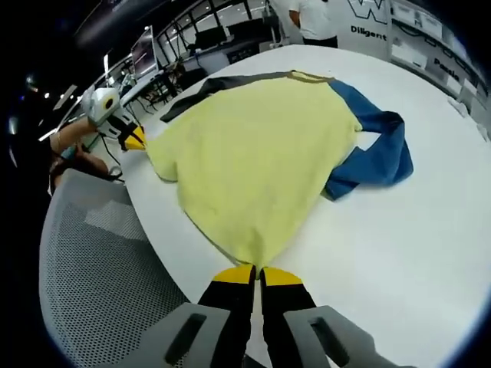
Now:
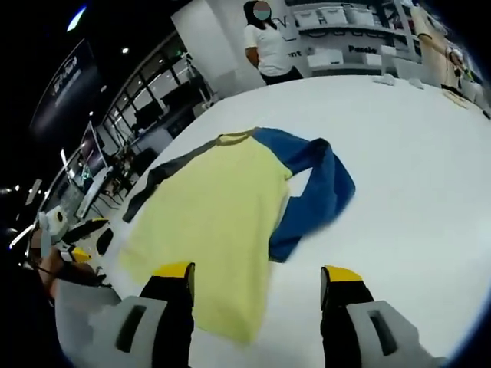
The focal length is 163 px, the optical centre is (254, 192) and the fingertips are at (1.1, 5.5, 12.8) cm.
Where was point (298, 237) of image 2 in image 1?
[356, 183]
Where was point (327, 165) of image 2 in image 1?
[397, 137]
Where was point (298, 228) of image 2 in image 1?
[357, 175]
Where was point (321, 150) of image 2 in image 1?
[393, 124]
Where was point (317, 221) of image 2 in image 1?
[377, 179]
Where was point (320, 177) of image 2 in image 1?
[388, 143]
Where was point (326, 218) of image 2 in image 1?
[384, 181]
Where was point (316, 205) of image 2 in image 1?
[379, 165]
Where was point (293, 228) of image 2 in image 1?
[353, 174]
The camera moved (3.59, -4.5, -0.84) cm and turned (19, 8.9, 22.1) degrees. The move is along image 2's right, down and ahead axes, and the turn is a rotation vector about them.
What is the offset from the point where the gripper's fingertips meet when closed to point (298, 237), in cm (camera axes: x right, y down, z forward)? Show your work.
Same point in image 1: (356, 183)
Lens distortion: too large to triangulate
Depth by eye: about 18.1 cm
Right of the camera: about 5.2 cm
Down from the camera: about 5.3 cm
Offset = (right, down, depth) - fingertips = (5.2, 5.3, 18.1) - (1.1, 5.5, 12.8) = (4.1, -0.2, 5.3) cm
Would the fingertips close on that exact spot? no
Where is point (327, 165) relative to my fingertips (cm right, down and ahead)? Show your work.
Same point in image 1: (397, 137)
Lens distortion: too large to triangulate
Depth by eye: about 21.4 cm
Right of the camera: about 10.4 cm
Down from the camera: about -3.9 cm
Offset = (right, down, depth) - fingertips = (10.4, -3.9, 21.4) - (1.1, 5.5, 12.8) = (9.3, -9.4, 8.6) cm
Would the fingertips close on that exact spot? no
